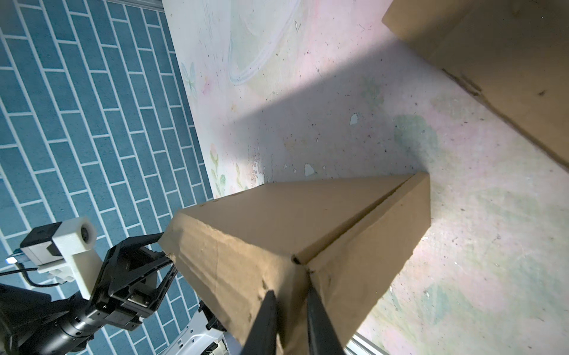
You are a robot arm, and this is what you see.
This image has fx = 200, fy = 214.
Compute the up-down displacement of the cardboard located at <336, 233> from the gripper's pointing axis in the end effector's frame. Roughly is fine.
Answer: Up: 2 cm.
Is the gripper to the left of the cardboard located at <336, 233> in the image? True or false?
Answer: True.
